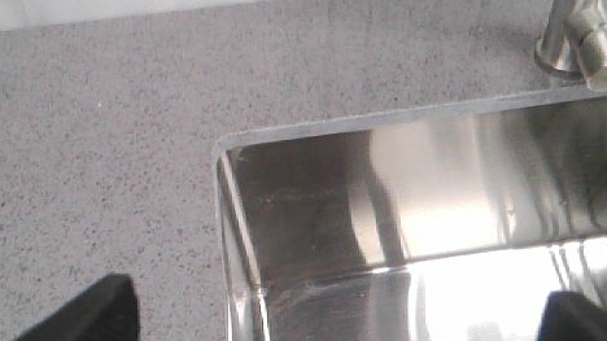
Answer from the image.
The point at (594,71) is 0.044 meters above the work surface.
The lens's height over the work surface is 0.337 meters.
